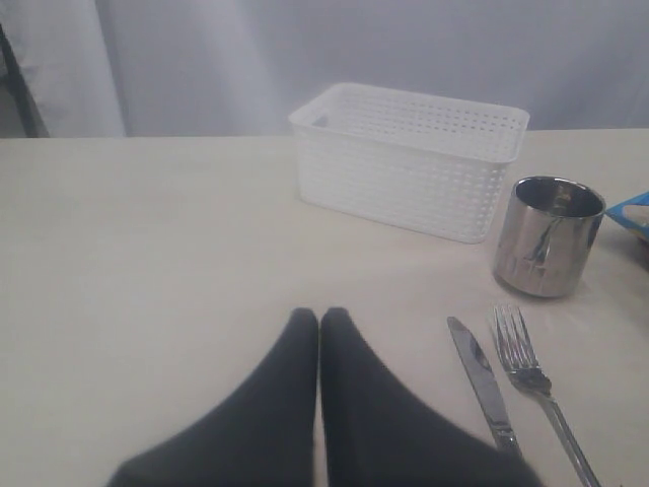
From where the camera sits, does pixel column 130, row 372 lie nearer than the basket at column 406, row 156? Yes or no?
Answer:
yes
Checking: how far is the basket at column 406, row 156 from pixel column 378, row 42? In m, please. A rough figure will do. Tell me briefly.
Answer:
Looks like 0.40 m.
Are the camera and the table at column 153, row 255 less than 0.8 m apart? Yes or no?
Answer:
yes
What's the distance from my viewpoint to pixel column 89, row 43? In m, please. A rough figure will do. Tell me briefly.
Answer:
Approximately 0.71 m.
